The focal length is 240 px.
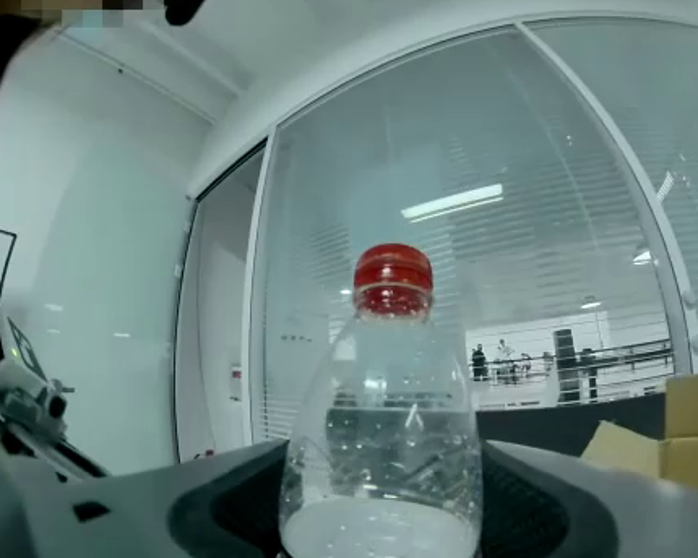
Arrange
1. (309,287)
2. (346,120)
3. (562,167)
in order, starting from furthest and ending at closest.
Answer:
(346,120)
(309,287)
(562,167)

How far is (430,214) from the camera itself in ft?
2.118

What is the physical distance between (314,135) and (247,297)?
2.485ft

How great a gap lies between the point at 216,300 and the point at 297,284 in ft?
5.095

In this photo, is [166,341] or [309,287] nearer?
[309,287]

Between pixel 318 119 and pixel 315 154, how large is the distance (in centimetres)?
24.2

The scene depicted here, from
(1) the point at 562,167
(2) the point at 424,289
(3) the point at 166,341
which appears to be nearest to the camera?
(2) the point at 424,289

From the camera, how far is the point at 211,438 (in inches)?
61.28

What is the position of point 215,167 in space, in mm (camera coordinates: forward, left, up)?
(1575, 921, 779)

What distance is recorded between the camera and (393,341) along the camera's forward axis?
6.9cm

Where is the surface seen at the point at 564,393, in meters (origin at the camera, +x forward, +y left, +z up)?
(0.353, -0.444, -0.224)

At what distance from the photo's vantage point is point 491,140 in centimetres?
59.8

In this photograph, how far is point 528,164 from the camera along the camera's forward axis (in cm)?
52.3

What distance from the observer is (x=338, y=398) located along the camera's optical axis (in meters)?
0.061

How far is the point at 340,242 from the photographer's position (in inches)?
31.13

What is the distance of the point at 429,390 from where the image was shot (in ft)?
0.196

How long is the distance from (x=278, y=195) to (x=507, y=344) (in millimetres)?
1029

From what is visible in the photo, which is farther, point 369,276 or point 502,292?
point 502,292

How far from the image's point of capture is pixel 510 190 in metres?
0.537

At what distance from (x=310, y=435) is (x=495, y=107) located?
3.037 ft

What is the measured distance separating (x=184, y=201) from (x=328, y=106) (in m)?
1.311

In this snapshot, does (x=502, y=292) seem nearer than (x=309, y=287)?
Yes

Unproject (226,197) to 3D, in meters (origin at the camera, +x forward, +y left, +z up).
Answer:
(2.334, 1.212, 0.830)
